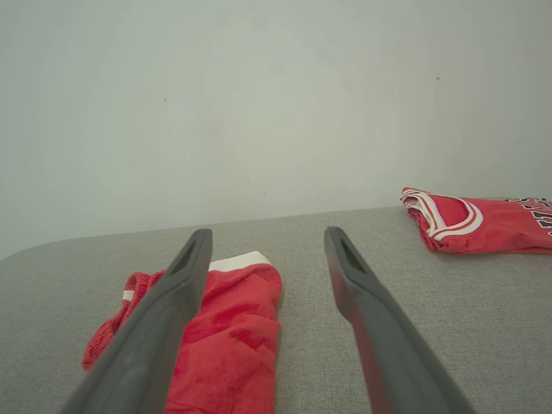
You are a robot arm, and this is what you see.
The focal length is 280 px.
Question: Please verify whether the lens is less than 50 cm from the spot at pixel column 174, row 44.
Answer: No

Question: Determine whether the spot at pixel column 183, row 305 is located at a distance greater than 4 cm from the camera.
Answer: Yes

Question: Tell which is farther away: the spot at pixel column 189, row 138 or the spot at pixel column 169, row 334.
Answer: The spot at pixel column 189, row 138

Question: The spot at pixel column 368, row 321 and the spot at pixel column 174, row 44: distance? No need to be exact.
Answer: 71 cm

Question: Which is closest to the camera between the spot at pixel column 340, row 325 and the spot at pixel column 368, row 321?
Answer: The spot at pixel column 368, row 321

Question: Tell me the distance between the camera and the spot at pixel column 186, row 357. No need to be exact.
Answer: 19 cm

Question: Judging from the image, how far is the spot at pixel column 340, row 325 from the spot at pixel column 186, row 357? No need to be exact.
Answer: 14 cm

